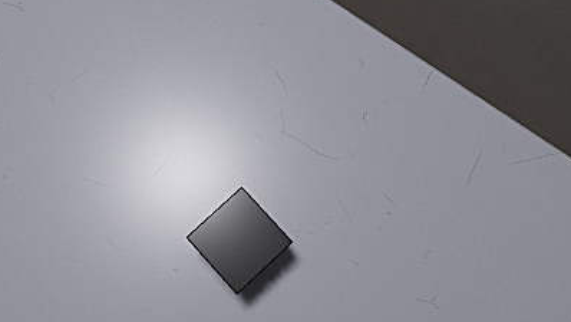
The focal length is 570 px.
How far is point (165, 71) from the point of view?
0.284 metres

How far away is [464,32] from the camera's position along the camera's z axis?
0.827 meters

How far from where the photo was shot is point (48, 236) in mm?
265

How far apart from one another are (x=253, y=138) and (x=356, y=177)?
2.11 inches

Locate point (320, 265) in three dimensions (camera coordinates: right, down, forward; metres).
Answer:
(0.016, 0.049, 0.270)

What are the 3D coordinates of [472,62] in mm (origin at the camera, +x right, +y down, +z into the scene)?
(280, -148, 880)

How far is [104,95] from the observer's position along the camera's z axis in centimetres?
27.9

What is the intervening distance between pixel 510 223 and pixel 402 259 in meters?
0.055

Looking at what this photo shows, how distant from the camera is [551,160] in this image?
0.943 feet

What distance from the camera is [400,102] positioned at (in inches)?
11.35

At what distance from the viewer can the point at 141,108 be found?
279 millimetres

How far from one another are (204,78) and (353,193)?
0.093 metres

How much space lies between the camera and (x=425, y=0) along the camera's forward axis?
817 mm

